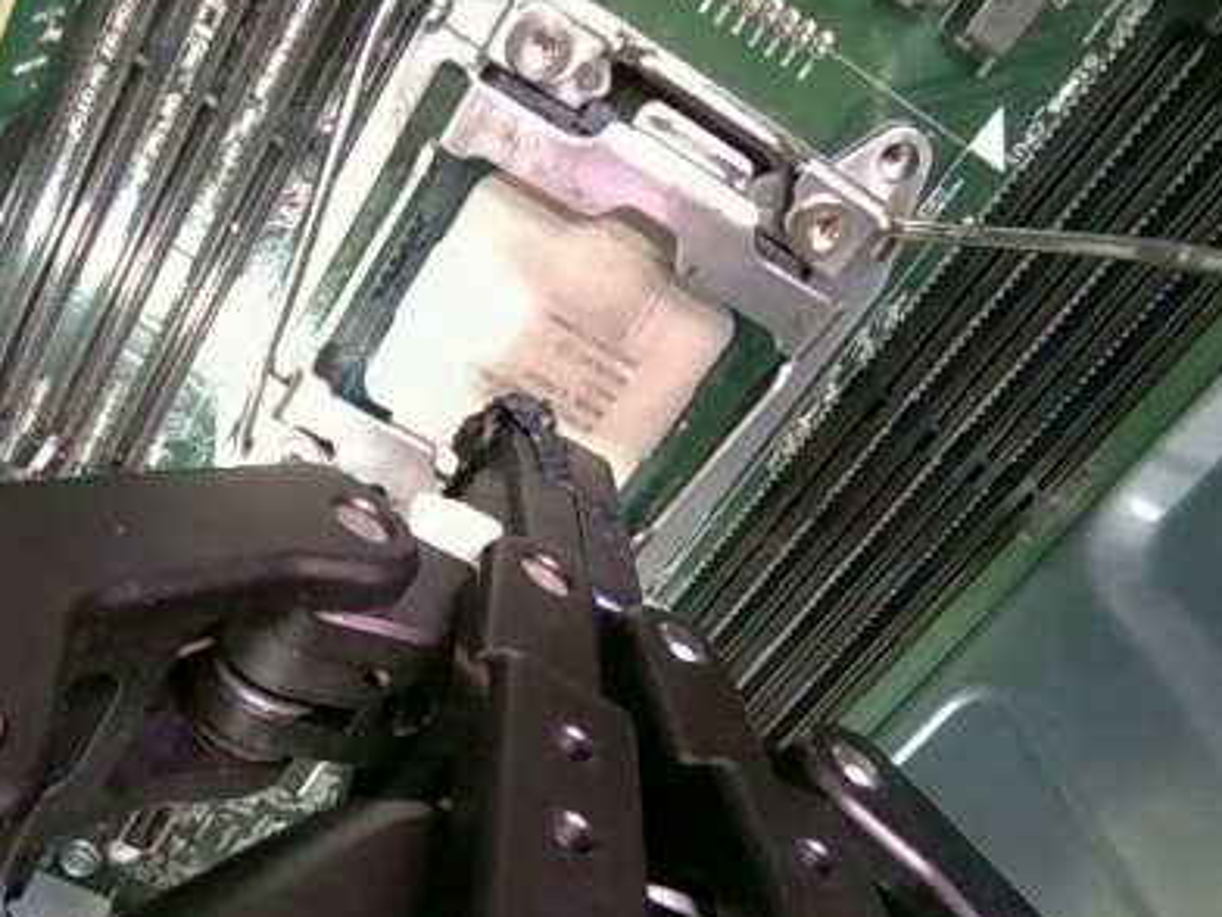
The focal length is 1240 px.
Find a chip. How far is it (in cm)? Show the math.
Pixel: (543, 304)
Edges: (417, 275), (682, 414)
Size in the image = sqrt((682 - 417)**2 + (414 - 275)**2) = 299 px
Actual size ~ 4.5 cm
Distance from the camera = focal length * actual size / size in the image = 1240 * 4.5 / 299 = 18.7 cm
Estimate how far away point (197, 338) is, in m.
0.187
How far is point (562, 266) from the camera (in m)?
0.175
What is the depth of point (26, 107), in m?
0.160
